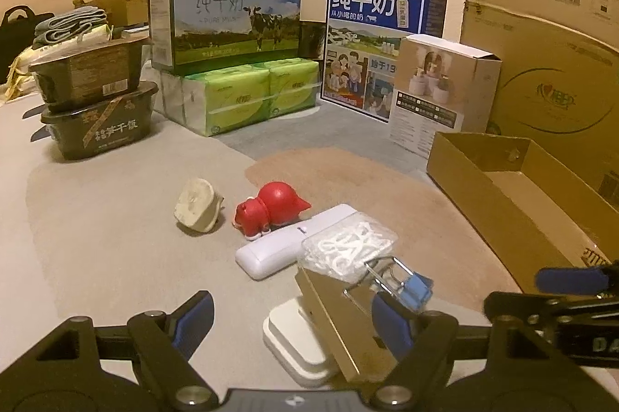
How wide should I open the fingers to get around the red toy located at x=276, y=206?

1.5 inches

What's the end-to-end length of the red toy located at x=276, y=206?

2.6 inches

